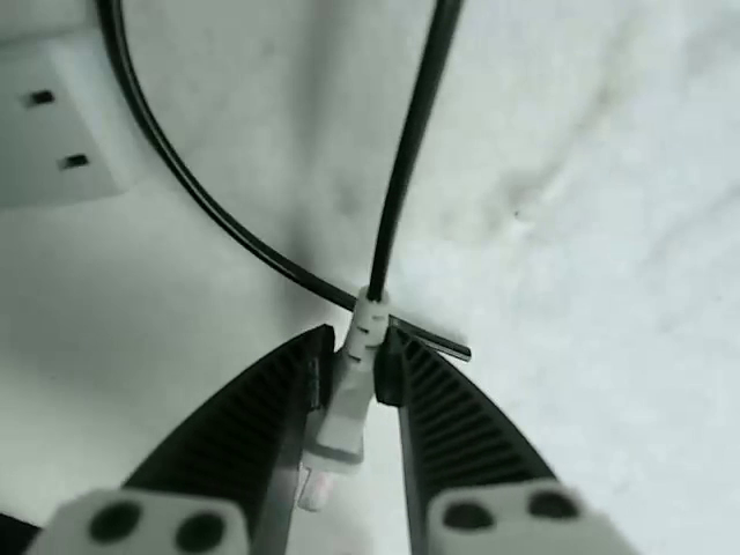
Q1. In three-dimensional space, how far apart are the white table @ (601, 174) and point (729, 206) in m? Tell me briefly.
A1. Somewhere around 0.032 m.

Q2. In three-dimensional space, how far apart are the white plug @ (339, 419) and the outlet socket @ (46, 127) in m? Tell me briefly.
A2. Somewhere around 0.090 m.

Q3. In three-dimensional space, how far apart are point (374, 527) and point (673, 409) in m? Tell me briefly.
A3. Somewhere around 0.107 m.

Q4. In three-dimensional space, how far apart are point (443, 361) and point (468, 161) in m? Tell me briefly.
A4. Somewhere around 0.046 m.

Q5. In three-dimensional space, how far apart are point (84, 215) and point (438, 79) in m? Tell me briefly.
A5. Somewhere around 0.093 m.

